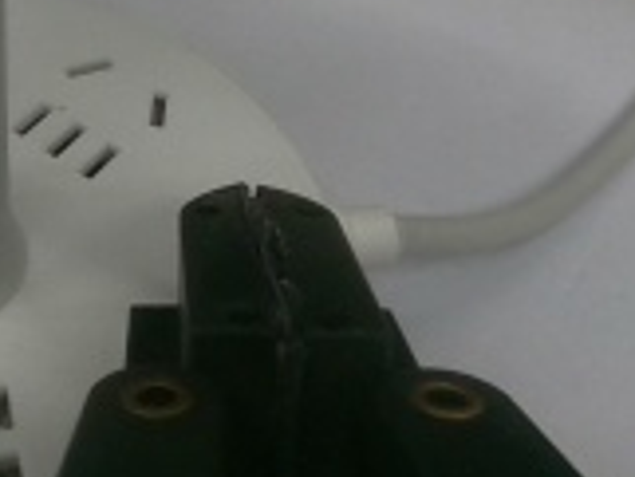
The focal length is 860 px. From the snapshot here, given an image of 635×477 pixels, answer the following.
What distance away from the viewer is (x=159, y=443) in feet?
0.212

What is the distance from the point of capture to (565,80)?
21.0 cm

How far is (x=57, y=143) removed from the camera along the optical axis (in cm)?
12.3

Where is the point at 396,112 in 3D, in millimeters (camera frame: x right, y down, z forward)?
(16, -27, 190)

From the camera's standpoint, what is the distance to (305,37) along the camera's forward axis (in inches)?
7.74

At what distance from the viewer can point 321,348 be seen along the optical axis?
76mm

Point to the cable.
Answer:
[609,151]

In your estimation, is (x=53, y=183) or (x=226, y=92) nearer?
(x=53, y=183)

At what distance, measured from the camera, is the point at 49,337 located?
0.105 meters

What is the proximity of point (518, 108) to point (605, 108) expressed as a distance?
0.071 feet

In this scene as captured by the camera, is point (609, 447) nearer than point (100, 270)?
No

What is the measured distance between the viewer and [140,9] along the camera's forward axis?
7.41 inches

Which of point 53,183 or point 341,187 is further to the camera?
point 341,187

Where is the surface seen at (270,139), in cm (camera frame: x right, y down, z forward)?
(-0.8, -1.6, 13.6)

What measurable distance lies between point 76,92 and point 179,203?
0.025 meters

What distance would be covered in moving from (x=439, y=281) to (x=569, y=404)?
3.0 cm

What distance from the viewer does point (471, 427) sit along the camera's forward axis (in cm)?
7.1

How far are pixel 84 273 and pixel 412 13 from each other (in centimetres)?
12.7
